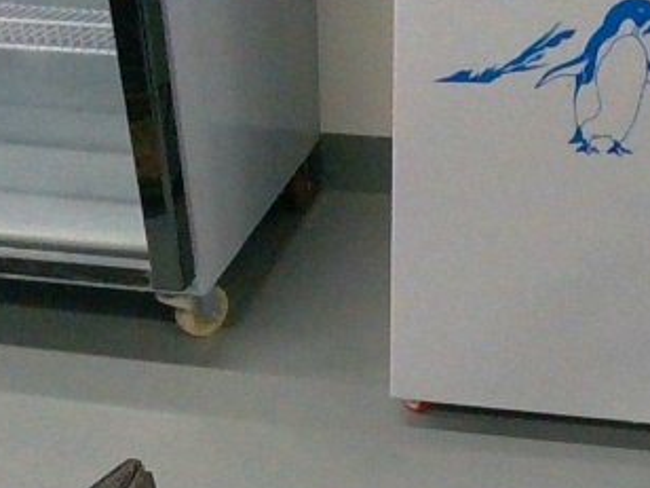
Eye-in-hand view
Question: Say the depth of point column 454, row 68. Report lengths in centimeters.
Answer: 71.0 centimeters

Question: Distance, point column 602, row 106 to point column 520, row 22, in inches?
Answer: 3.8 inches

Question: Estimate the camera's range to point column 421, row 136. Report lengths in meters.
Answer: 0.744 meters

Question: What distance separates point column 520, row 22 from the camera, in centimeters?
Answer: 68.1 centimeters

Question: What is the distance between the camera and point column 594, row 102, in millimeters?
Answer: 692 millimeters

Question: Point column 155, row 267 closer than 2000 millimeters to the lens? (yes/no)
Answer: Yes

